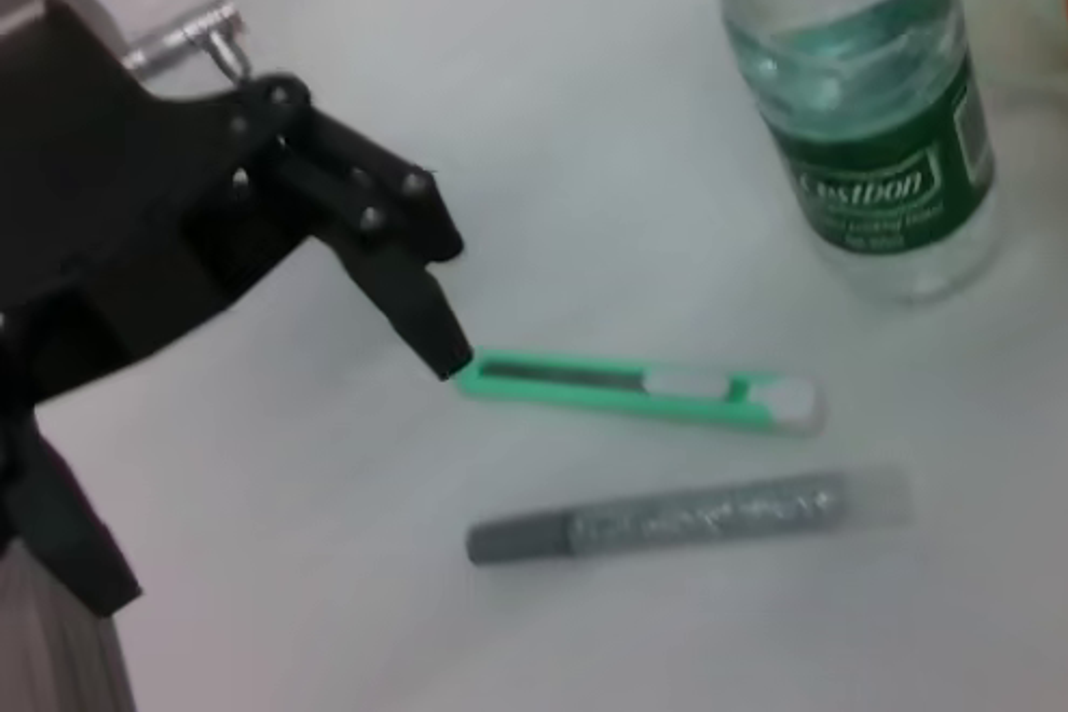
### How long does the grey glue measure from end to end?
Roughly 129 mm.

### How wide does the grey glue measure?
I'd say 16 mm.

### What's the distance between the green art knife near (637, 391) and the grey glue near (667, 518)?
About 47 mm, straight-line.

